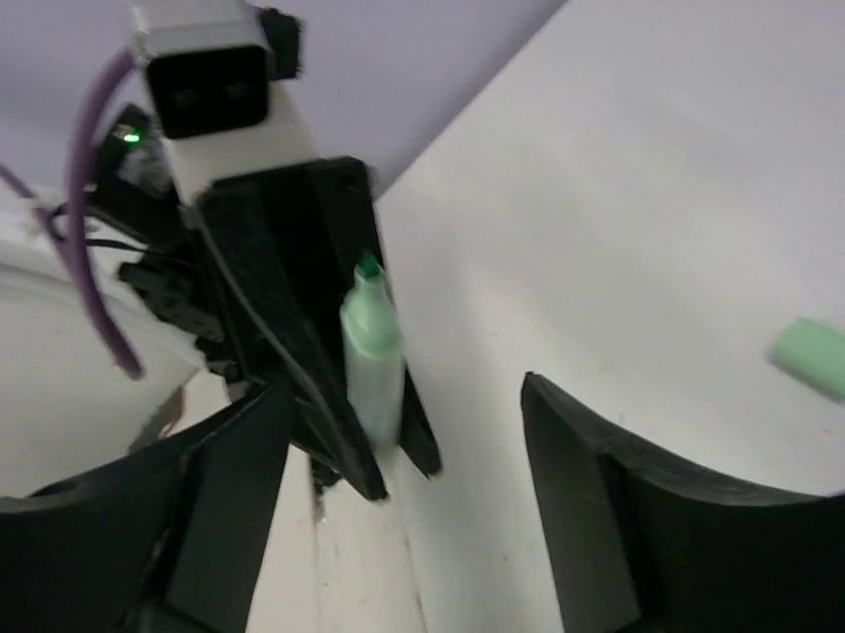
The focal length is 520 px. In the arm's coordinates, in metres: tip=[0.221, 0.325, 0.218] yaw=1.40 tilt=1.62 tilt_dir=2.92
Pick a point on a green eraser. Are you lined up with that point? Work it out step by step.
Green eraser: pixel (808, 350)
Going straight down, the gripper lands at: (677, 563)
Gap right in the image ≈ 0.097 m
Gap up in the image ≈ 0.075 m
Image right, in the arm's axes = (cos(yaw), sin(yaw)) = (cos(1.40), sin(1.40)) = (0.170, 0.985)
Image up, in the arm's axes = (-sin(yaw), cos(yaw)) = (-0.985, 0.170)
Move = gap right × image right + gap up × image up = 0.097 × (0.170, 0.985) + 0.075 × (-0.985, 0.170) = (-0.057, 0.108) m
Target = tip + move = (0.221, 0.325) + (-0.057, 0.108) = (0.164, 0.433) m
Distance to move = √((-0.057)² + 0.108²) = 0.122 m
Lined up (within 0.02 m)? 0.122 ≥ 0.02, so no
